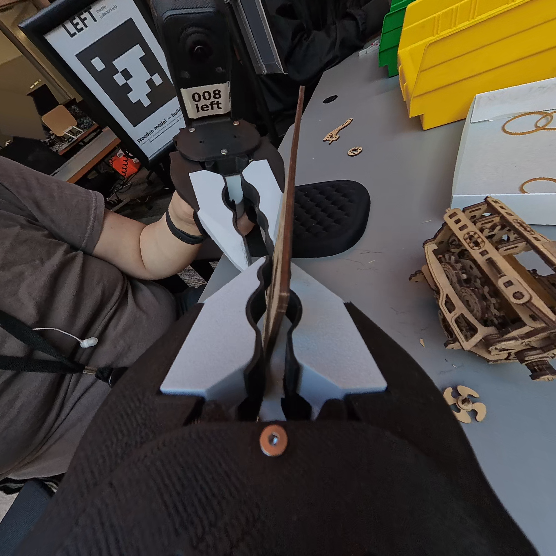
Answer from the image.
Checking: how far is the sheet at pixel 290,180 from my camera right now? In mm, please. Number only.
102
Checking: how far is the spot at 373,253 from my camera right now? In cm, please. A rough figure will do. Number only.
25
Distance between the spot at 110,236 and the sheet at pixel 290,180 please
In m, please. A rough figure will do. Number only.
0.41
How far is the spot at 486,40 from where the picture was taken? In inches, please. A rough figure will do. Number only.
10
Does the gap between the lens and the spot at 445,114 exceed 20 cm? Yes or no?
Yes.
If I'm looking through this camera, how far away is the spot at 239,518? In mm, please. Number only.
40
